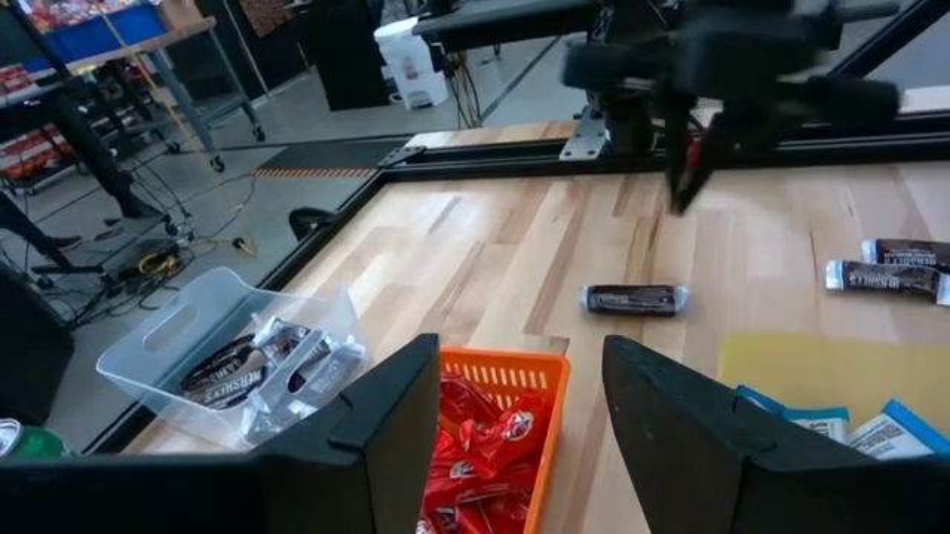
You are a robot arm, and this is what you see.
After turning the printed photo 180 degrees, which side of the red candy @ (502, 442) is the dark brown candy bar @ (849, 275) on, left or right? left
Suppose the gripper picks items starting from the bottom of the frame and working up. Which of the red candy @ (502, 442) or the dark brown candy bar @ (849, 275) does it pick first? the red candy
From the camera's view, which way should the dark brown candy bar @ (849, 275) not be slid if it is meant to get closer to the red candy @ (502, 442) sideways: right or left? right
